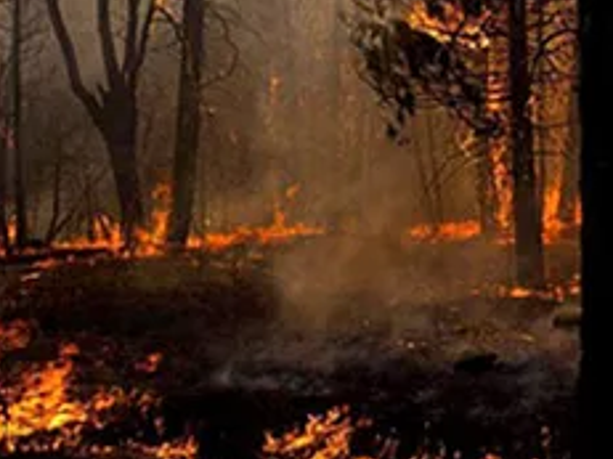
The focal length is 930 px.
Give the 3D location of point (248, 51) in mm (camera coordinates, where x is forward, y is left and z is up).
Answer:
(42134, 2498, 7993)

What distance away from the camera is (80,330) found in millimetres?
15086

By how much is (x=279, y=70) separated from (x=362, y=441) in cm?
3406

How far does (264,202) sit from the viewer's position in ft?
133

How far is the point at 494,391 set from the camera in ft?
36.8

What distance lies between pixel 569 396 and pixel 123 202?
1531 cm

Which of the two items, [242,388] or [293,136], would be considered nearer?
[242,388]

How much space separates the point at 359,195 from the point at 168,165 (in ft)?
34.6

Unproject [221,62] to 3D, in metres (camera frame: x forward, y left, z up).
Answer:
(40.62, 3.50, 7.21)

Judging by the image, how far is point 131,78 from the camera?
83.7 feet

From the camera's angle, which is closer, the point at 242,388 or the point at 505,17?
the point at 242,388

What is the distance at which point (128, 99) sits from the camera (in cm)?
2504

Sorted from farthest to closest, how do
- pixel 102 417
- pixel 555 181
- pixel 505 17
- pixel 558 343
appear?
pixel 555 181
pixel 505 17
pixel 558 343
pixel 102 417

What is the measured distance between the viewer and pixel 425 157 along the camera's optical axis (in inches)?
1588

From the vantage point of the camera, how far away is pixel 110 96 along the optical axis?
24596 mm

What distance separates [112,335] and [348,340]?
351 centimetres

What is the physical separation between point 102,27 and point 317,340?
1426 cm

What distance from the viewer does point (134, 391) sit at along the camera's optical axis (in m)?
11.7

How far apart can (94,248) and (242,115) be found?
60.0ft

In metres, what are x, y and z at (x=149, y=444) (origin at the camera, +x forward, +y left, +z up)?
(9.44, 1.40, -1.99)

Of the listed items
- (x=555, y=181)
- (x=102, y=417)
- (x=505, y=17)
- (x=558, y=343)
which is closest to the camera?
(x=102, y=417)

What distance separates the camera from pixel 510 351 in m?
13.0
